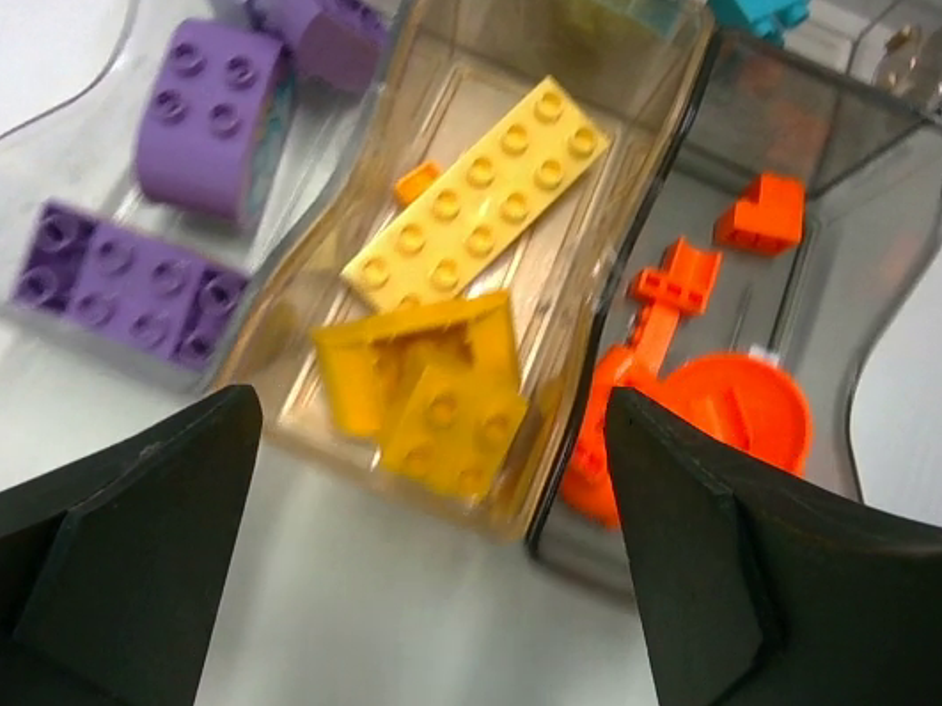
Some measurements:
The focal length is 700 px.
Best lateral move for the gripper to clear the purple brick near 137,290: right.
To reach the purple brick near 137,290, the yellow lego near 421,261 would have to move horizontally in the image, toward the left.
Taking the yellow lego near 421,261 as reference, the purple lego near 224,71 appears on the left side in the photo.
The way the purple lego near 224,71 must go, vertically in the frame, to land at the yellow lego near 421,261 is down.
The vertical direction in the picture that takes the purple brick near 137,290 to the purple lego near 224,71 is up.
